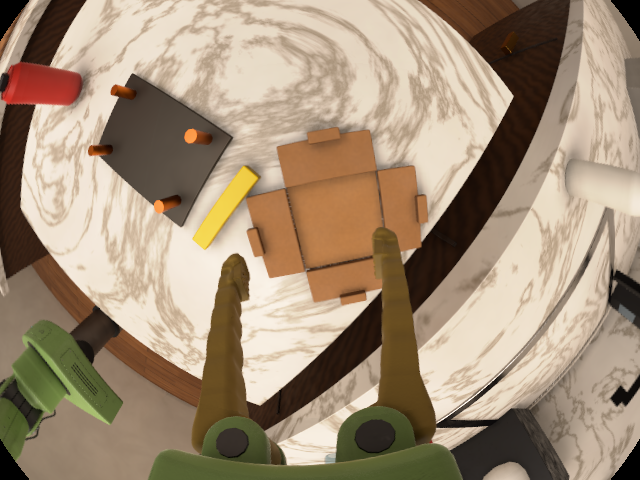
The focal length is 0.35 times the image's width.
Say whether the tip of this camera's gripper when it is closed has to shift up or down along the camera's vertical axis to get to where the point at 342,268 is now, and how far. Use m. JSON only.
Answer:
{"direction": "down", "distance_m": 0.025}

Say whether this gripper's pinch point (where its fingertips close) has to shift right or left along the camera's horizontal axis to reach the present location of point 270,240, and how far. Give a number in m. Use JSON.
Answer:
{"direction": "left", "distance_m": 0.052}

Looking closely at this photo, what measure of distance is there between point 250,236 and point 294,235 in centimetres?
5.3

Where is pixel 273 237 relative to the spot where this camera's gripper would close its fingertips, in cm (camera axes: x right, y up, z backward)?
(-4.8, 1.5, -10.1)

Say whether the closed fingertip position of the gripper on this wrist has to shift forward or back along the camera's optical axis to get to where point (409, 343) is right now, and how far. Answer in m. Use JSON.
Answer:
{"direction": "back", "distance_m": 0.108}

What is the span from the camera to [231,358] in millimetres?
73

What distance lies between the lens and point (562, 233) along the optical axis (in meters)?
0.207

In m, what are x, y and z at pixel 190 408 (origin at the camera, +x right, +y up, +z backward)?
(-1.449, -1.885, -1.752)

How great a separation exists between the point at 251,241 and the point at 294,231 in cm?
5.4

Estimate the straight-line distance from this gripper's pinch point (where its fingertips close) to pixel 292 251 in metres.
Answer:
0.111

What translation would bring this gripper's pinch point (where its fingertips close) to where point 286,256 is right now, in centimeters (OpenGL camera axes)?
(-3.4, -0.9, -11.0)

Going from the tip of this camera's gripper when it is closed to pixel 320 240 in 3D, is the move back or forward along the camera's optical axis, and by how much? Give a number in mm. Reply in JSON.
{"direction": "forward", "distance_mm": 114}

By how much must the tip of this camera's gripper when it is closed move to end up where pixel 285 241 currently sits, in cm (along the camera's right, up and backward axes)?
(-3.4, 1.0, -10.4)

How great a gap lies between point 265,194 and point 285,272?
10.3 centimetres

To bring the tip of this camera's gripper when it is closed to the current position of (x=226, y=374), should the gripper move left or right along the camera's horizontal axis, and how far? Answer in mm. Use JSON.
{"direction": "left", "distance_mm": 23}

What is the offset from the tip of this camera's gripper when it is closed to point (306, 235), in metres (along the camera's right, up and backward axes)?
(-0.008, 0.017, -0.111)

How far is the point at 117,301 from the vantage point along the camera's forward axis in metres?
0.315

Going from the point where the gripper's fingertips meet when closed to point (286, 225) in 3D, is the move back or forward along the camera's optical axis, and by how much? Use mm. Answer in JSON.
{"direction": "forward", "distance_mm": 97}

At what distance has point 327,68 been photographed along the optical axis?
0.718 ft

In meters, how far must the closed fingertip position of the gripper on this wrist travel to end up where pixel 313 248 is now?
0.117
